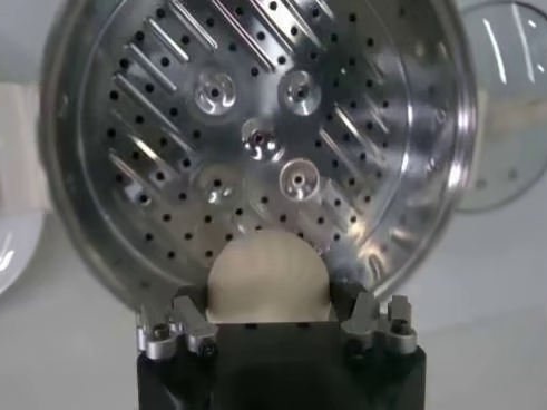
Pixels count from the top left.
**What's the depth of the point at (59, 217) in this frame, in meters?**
Estimated at 0.237m.

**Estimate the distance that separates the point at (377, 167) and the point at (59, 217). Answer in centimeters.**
It's about 26.6cm.

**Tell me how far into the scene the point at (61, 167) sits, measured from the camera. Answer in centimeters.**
Depth: 23.6cm.

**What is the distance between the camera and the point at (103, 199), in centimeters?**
About 28.2cm from the camera.

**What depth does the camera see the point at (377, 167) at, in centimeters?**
Depth: 34.7cm.

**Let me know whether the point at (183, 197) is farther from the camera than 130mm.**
yes

